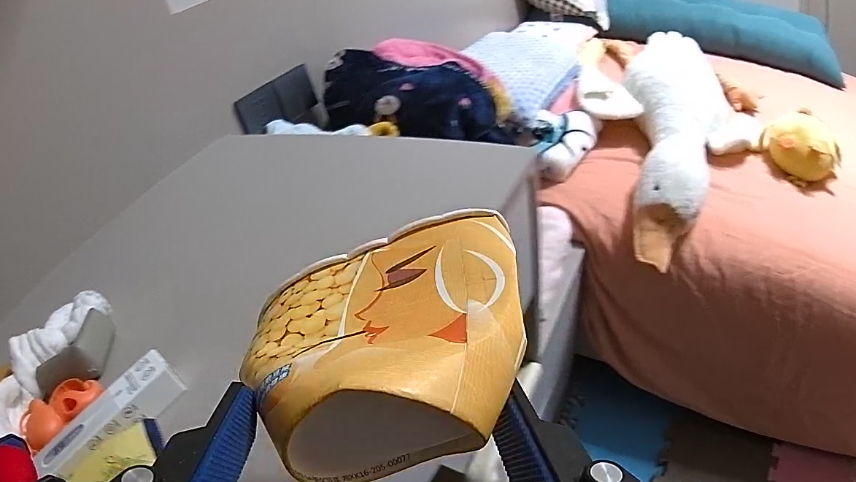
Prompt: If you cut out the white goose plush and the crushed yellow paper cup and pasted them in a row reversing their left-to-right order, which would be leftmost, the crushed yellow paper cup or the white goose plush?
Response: the white goose plush

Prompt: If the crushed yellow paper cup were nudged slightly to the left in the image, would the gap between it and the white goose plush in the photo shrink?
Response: no

